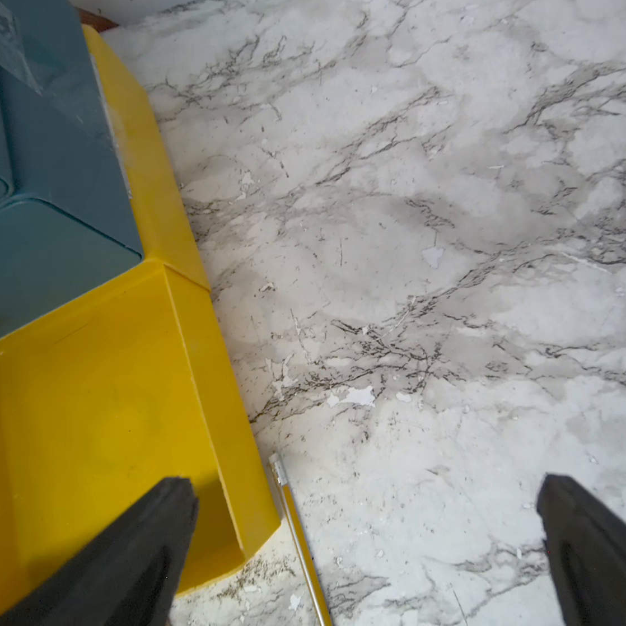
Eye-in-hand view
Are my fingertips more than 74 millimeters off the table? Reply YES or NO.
YES
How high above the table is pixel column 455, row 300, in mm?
0 millimeters
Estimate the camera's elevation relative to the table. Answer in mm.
265 millimeters
